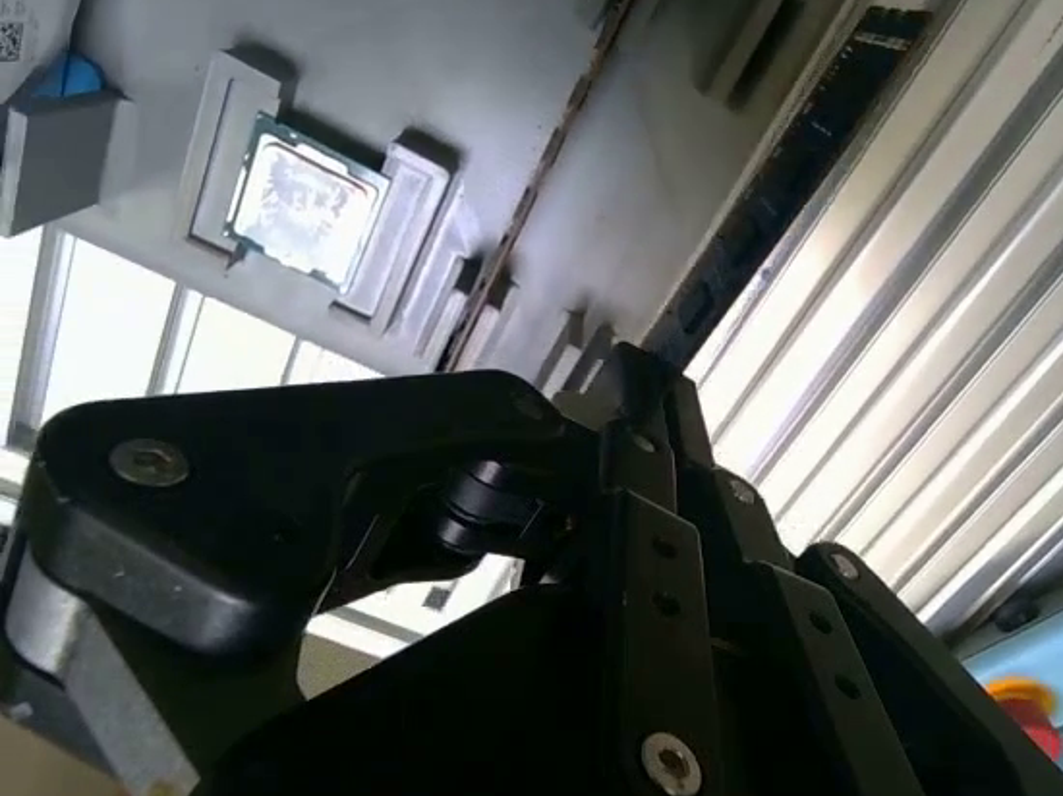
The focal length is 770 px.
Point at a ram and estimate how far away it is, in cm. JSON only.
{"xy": [774, 188], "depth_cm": 14.1}
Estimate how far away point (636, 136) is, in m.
0.21
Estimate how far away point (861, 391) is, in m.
0.26
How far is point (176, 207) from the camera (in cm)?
21.1
